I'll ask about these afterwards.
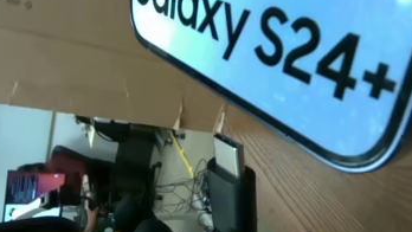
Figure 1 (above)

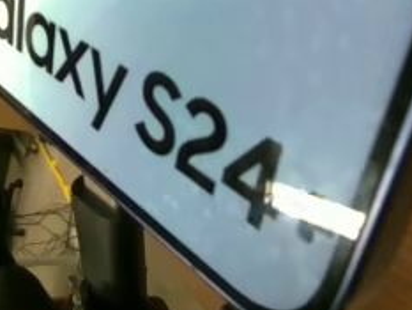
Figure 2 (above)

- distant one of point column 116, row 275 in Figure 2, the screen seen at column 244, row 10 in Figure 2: Point column 116, row 275 in Figure 2.
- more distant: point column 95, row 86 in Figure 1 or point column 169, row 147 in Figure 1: Point column 169, row 147 in Figure 1.
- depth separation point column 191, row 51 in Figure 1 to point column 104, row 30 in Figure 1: 70.7 cm.
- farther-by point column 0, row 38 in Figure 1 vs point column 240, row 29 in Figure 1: 65.4 cm.
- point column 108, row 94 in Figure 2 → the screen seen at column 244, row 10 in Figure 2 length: 2.2 cm.
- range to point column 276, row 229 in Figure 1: 67.2 cm.
